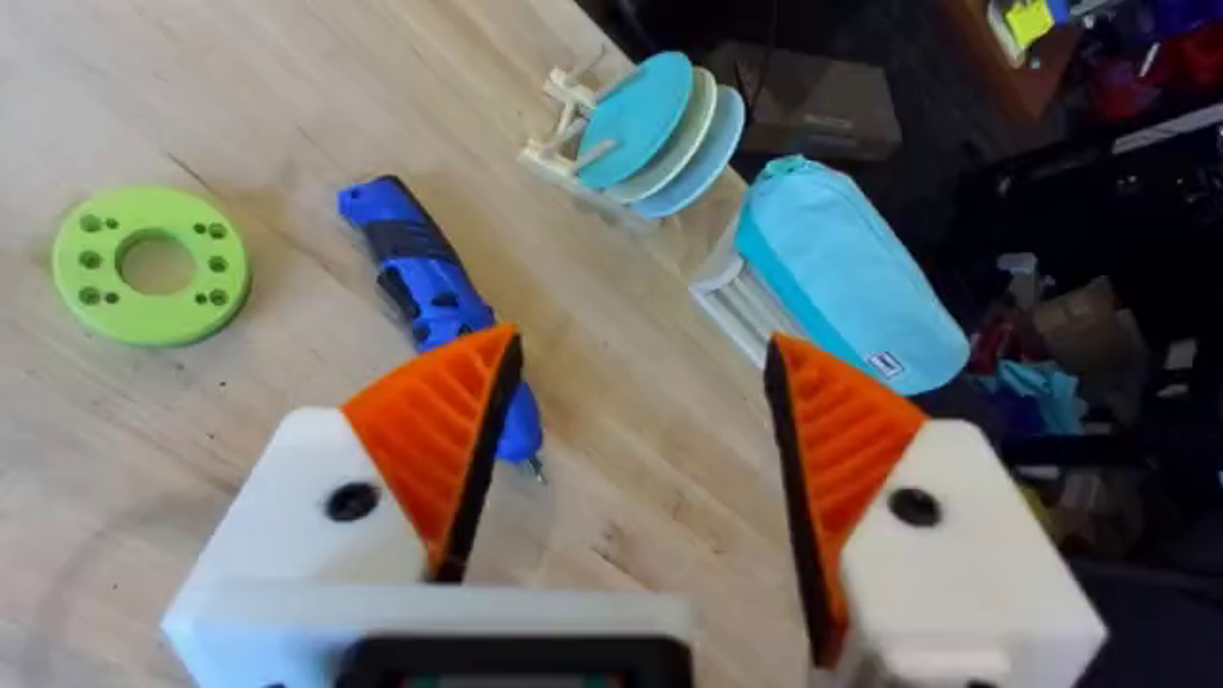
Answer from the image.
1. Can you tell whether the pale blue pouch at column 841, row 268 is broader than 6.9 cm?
yes
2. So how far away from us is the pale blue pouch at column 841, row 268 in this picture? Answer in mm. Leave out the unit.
537
